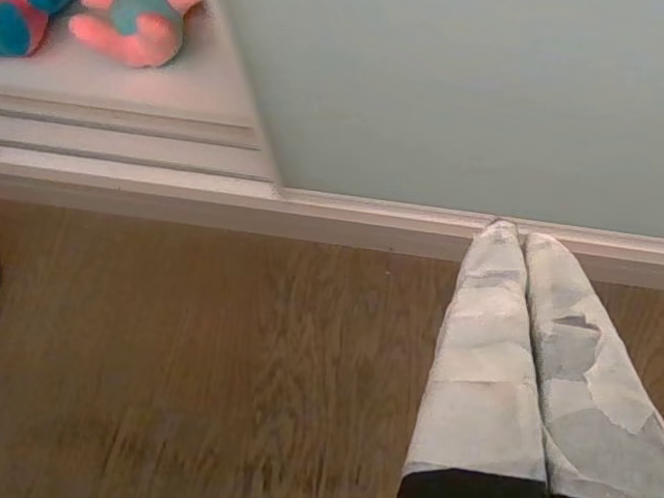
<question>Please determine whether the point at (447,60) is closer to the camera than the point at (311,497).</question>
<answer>Yes.</answer>
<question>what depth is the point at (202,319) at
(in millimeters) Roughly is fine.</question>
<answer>About 812 mm.</answer>
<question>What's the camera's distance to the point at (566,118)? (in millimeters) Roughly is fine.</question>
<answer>About 569 mm.</answer>
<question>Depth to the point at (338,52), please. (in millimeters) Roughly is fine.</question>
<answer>About 579 mm.</answer>
